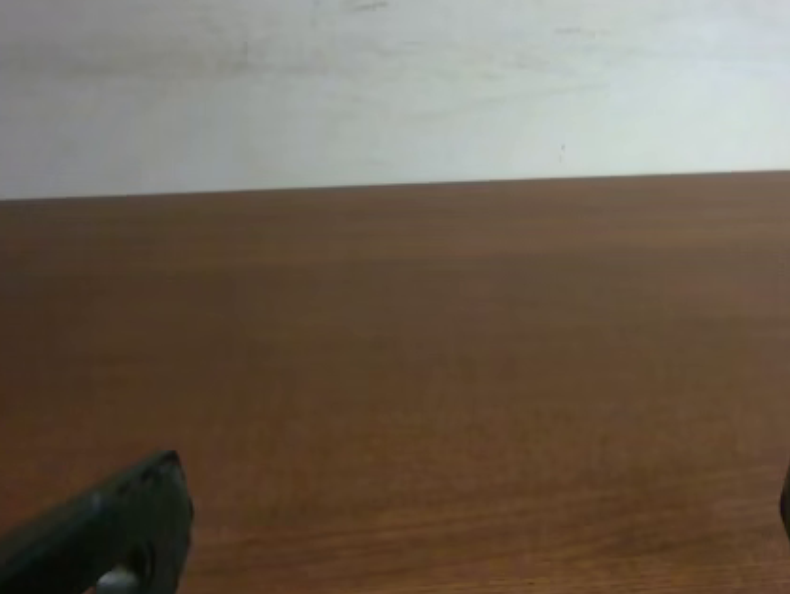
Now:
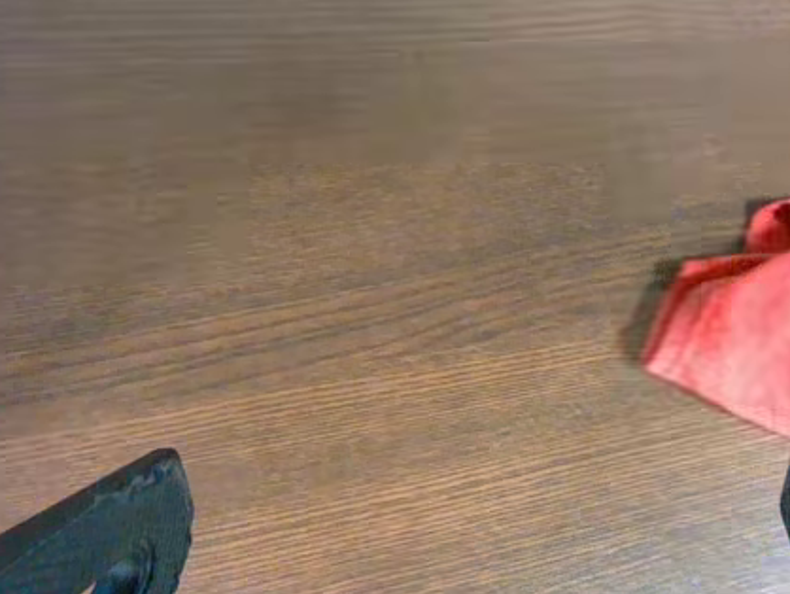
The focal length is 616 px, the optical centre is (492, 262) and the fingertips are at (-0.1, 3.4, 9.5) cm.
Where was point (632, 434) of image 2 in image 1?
out of view
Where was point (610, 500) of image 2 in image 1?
out of view
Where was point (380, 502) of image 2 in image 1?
out of view
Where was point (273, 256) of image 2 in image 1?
[451, 465]
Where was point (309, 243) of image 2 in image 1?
[484, 457]
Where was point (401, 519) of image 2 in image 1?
out of view
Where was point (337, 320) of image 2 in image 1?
[509, 522]
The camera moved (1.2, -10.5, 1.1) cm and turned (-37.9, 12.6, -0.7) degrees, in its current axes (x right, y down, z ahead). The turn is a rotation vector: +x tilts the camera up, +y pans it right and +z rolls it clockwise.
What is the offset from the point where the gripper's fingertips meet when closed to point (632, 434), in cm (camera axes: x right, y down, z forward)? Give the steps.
In image 1: out of view, so can't triangulate
Estimated depth ≈ 28.3 cm
Right of the camera = (x − centre x) × depth / focal length = (632 − 492) × 28.3 / 616 = 6.4 cm
Down from the camera = (y − centre y) × depth / focal length = (434 − 262) × 28.3 / 616 = 7.9 cm
From the fingertips = (right, down, depth) − fingertips = (6.4, 7.9, 28.3) − (-0.1, 3.4, 9.5) = (6.5, 4.5, 18.8) cm
Is that point where the fingertips would close? no
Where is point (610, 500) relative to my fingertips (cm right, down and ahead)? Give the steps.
In image 1: out of view, so can't triangulate
Estimated depth ≈ 27.0 cm
Right of the camera = (x − centre x) × depth / focal length = (610 − 492) × 27.0 / 616 = 5.2 cm
Down from the camera = (y − centre y) × depth / focal length = (500 − 262) × 27.0 / 616 = 10.4 cm
From the fingertips = (right, down, depth) − fingertips = (5.2, 10.4, 27.0) − (-0.1, 3.4, 9.5) = (5.3, 7.0, 17.5) cm
Is that point where the fingertips would close? no
